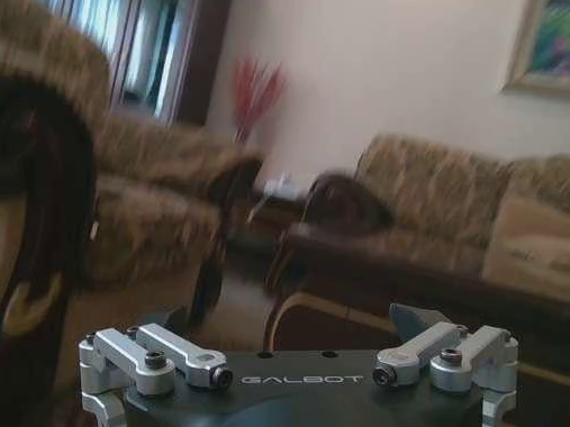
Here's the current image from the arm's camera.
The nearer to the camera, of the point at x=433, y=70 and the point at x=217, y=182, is the point at x=217, y=182.
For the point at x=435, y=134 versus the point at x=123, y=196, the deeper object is the point at x=435, y=134.
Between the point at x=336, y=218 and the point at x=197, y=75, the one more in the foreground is the point at x=336, y=218.
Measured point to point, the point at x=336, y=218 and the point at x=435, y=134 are 113 cm apart.
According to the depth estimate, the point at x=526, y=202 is 223 cm from the camera.
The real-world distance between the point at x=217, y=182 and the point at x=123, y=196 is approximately 42 cm.
